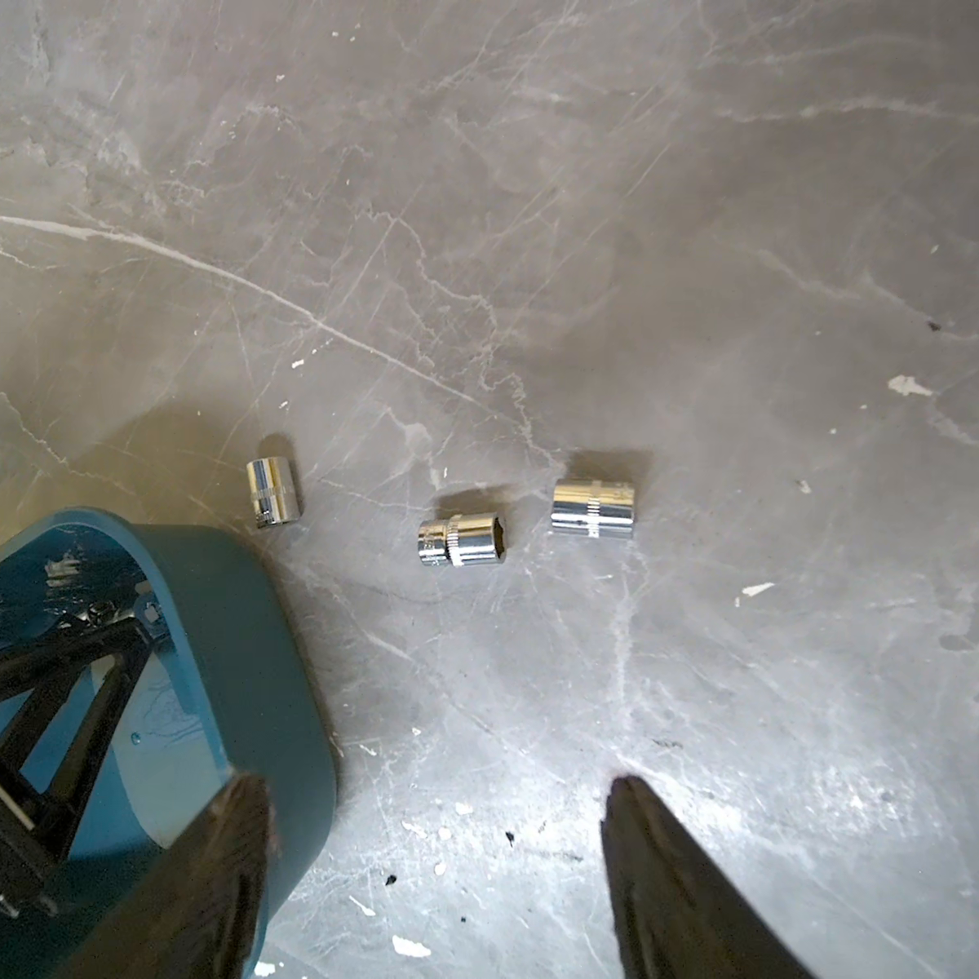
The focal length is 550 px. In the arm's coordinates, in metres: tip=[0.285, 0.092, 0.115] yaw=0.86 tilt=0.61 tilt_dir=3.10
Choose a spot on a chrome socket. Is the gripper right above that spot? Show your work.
Chrome socket: pixel (460, 542)
Going straight down, the gripper lands at: (544, 644)
Offset right in the image ≈ -0.026 m
Offset up in the image ≈ 0.035 m
Image right, in the arm's axes = (cos(yaw), sin(yaw)) = (cos(0.86), sin(0.86)) = (0.652, 0.758)
Image up, in the arm's axes = (-sin(yaw), cos(yaw)) = (-0.758, 0.652)
Move = offset right × image right + offset up × image up = -0.026 × (0.652, 0.758) + 0.035 × (-0.758, 0.652) = (-0.043, 0.003) m
Goal = tip + move = (0.285, 0.092) + (-0.043, 0.003) = (0.242, 0.095) m
Distance to move = √((-0.043)² + 0.003²) = 0.043 m
Lined up (within 0.02 m)? 0.043 ≥ 0.02, so no
